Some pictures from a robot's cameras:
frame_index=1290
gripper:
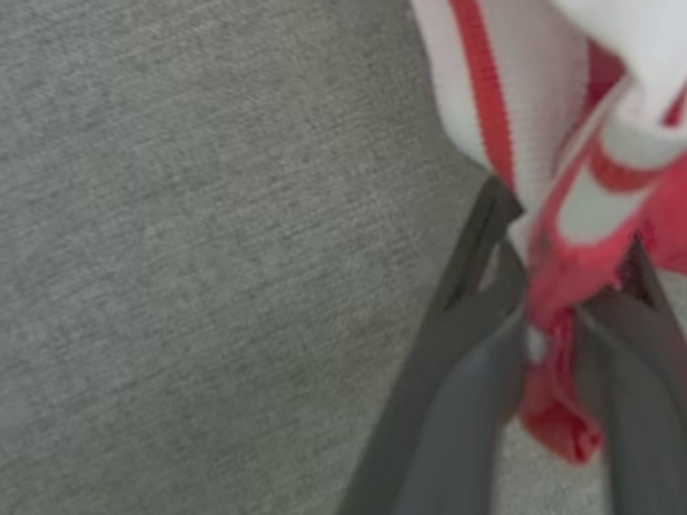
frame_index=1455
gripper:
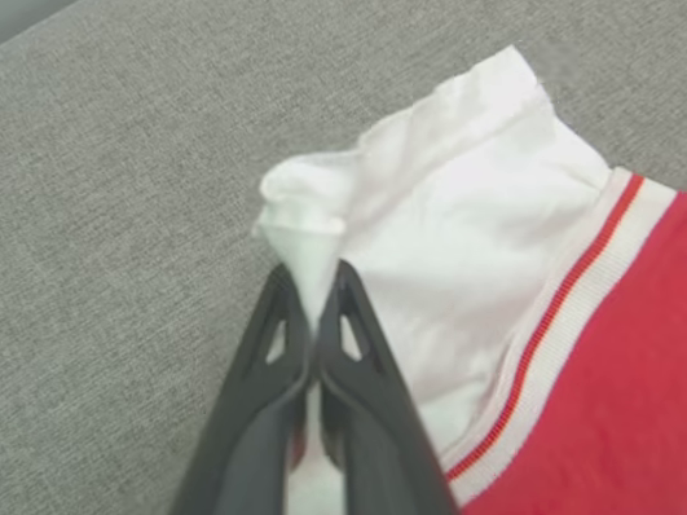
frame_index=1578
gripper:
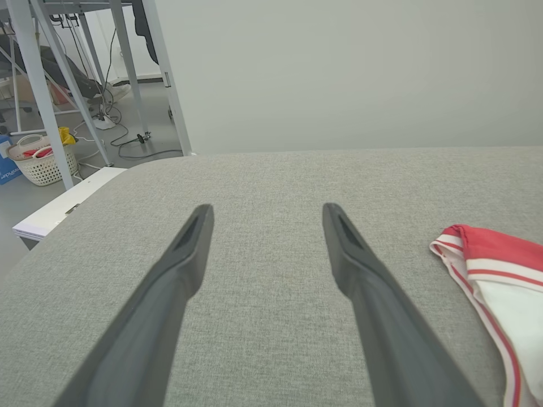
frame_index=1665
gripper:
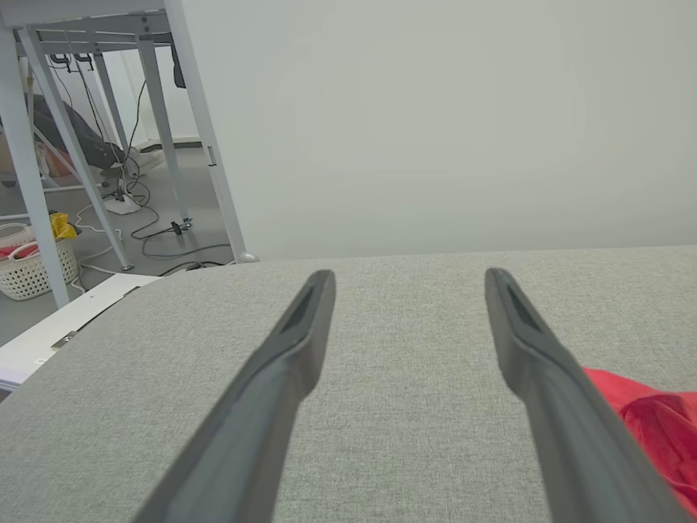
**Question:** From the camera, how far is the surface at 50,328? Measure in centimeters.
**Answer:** 79.4 centimetres

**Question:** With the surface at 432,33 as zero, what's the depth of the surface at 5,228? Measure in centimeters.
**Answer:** 90.2 centimetres

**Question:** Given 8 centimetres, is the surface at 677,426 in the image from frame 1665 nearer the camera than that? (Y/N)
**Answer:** N

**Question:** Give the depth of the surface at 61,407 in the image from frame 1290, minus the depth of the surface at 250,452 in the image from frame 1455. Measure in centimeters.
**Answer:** 8.1 centimetres

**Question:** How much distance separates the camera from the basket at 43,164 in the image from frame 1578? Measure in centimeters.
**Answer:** 119.0 centimetres

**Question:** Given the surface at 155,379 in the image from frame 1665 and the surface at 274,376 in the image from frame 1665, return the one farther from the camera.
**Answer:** The surface at 155,379 in the image from frame 1665

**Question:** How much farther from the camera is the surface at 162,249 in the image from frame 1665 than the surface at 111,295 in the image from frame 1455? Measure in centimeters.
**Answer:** 133.9 centimetres

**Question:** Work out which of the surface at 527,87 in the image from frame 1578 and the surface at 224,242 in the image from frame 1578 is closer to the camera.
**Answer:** The surface at 224,242 in the image from frame 1578

